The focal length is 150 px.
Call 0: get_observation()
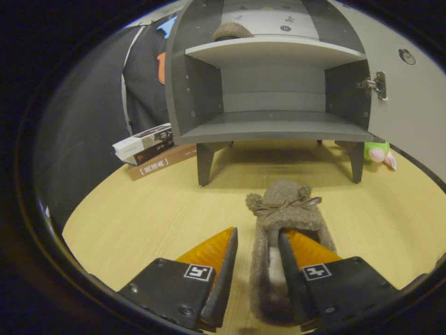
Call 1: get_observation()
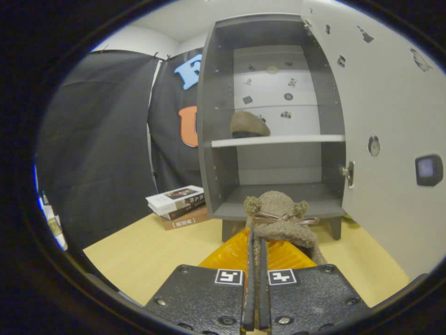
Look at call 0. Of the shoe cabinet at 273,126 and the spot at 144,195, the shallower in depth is the shoe cabinet at 273,126.
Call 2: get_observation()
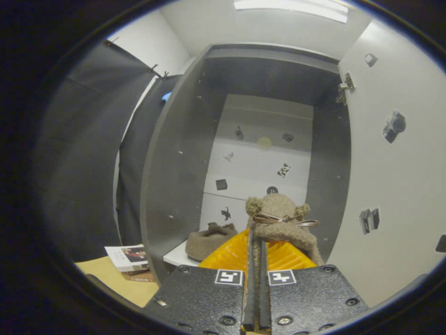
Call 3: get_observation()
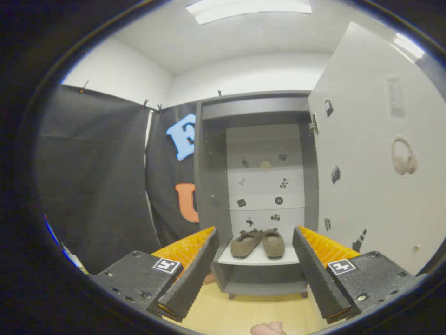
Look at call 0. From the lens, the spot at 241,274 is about 13.3 cm away.
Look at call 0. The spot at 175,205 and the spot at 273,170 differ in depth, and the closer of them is the spot at 175,205.
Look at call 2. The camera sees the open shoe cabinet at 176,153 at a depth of 31.7 cm.
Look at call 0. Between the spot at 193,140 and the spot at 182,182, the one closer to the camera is the spot at 193,140.
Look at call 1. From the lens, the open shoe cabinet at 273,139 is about 32.9 cm away.
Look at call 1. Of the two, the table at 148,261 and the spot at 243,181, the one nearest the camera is the table at 148,261.
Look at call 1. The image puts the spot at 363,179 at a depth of 17.4 cm.
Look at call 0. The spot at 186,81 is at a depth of 24.5 cm.
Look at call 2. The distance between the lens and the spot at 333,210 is 22.8 cm.
